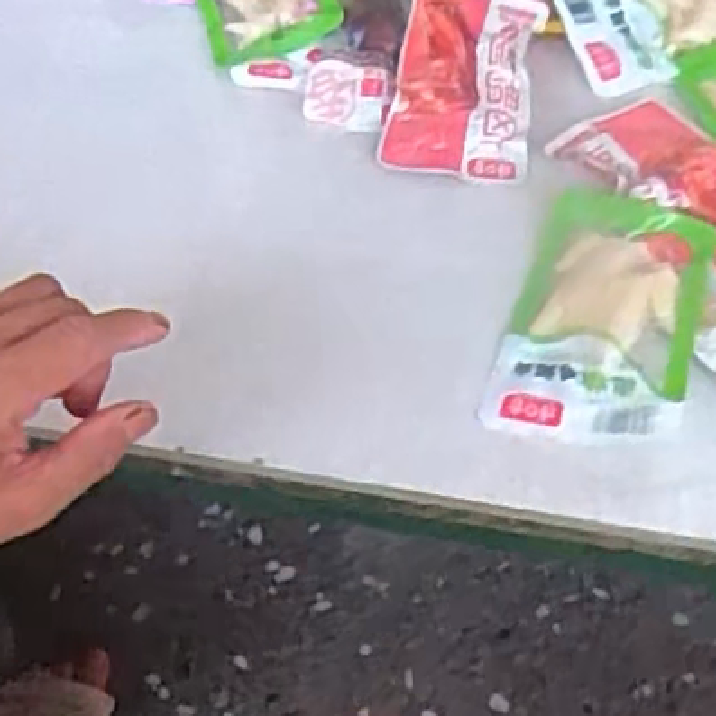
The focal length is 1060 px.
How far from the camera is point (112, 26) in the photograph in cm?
66.5

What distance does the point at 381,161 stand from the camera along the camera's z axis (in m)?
0.557

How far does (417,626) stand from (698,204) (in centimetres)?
50.1

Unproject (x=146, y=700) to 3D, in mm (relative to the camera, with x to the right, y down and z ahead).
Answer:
(-170, 274, 859)

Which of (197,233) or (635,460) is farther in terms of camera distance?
(197,233)

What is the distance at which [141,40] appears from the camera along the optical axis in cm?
63.9

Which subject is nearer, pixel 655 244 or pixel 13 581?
pixel 655 244

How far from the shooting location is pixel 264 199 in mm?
545

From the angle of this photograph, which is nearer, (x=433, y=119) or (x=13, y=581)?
(x=433, y=119)

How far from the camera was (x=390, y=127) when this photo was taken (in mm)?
564

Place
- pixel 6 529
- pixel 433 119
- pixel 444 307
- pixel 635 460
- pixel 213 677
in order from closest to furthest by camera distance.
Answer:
pixel 6 529, pixel 635 460, pixel 444 307, pixel 433 119, pixel 213 677

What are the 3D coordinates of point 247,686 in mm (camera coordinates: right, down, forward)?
(-90, 265, 870)

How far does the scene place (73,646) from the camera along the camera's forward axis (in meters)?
0.877

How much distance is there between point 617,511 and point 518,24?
0.977ft

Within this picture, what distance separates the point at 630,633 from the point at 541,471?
507 mm

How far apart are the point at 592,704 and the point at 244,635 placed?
28.6 centimetres

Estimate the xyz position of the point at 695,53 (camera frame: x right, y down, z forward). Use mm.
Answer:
(189, -171, 590)

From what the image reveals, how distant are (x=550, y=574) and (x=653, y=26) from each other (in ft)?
1.613

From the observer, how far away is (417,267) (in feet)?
1.683

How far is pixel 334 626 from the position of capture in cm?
90.4

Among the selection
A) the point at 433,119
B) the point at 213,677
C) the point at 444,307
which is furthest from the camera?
the point at 213,677

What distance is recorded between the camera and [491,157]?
55.7 centimetres

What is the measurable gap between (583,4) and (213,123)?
0.224 meters
